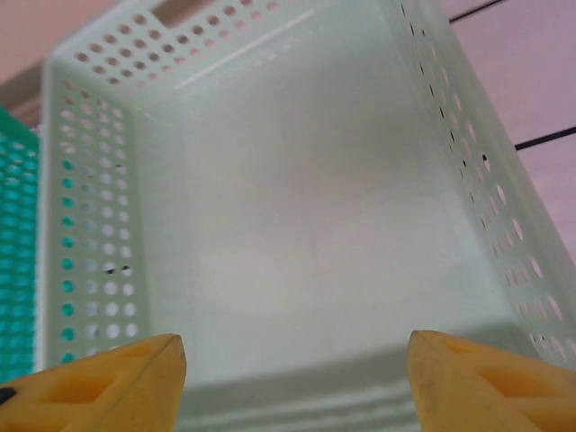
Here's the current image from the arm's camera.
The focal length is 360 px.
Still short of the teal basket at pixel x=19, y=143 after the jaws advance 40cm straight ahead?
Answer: No.
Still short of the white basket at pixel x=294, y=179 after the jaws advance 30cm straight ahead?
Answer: No.
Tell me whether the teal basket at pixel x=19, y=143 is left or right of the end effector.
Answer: left
